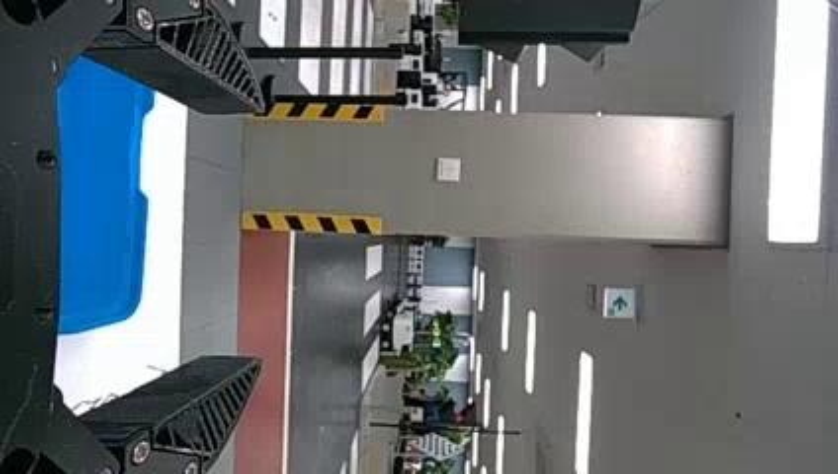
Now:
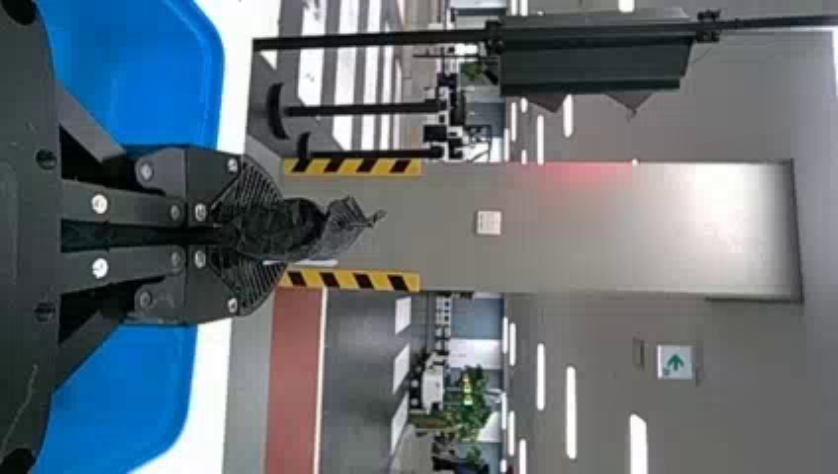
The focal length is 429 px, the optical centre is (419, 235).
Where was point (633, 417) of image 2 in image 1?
[583, 354]
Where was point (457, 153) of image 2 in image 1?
[432, 100]
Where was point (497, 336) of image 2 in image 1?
[467, 284]
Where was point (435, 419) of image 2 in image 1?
[405, 360]
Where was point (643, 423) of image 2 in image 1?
[590, 359]
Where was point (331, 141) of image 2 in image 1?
[296, 85]
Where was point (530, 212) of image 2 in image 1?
[488, 160]
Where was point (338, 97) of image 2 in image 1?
[304, 38]
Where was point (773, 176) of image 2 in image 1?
[715, 131]
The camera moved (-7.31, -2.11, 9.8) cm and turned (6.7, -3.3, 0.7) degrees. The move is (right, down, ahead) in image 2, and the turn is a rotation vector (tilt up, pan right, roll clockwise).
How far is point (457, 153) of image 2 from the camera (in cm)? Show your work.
Same point in image 1: (432, 100)
Lens distortion: small
With the camera's turn undone = (432, 100) rotated by (-6.7, 3.3, -0.7) degrees = (455, 153)
Parallax in x = 455 - 457 = -2 px, too small to triangulate
Depth: about 1002.1 cm
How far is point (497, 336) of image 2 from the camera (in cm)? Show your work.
Same point in image 1: (467, 284)
Lens distortion: small
With the camera's turn undone = (467, 284) rotated by (-6.7, 3.3, -0.7) degrees = (494, 336)
Parallax in x = 494 - 497 = -3 px, too small to triangulate
Depth: about 1417.8 cm
